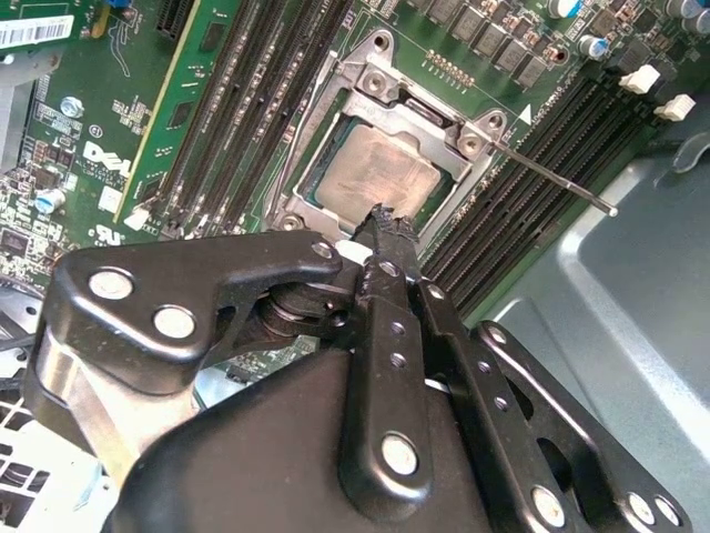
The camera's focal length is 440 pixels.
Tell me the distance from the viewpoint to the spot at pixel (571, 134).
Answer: 18.2cm
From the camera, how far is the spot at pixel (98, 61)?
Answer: 16.5cm
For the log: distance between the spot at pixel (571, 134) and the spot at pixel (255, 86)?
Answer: 13.0cm
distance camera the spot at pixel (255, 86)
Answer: 16.9cm
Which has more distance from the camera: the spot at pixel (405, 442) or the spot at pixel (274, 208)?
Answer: the spot at pixel (274, 208)
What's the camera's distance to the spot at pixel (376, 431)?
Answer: 6.4cm
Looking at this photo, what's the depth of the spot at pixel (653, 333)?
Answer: 15.4cm
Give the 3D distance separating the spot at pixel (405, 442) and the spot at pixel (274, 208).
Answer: 14.7cm
